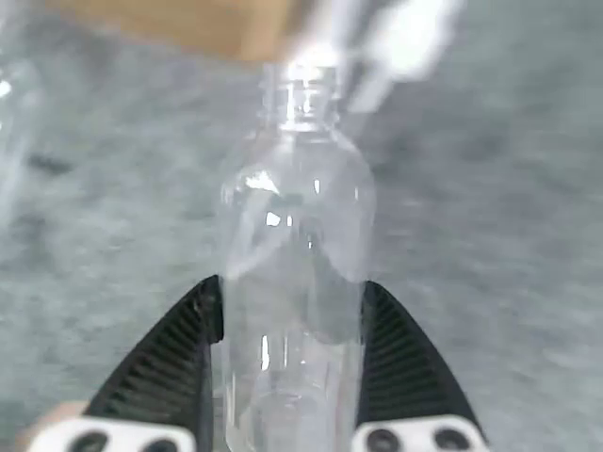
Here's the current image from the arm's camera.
the spot at (578, 398) vs the spot at (160, 72) nearer camera = The spot at (160, 72).
the spot at (75, 20) / the spot at (160, 72) distance = 33 mm.
camera range to the spot at (57, 19) = 151 mm.
viewer distance to the spot at (191, 27) = 152 mm.
the spot at (75, 20) depth from viewpoint = 152 mm.
range to the spot at (516, 250) = 186 mm.
3D distance between the spot at (57, 19) and the spot at (578, 398) = 284 mm.
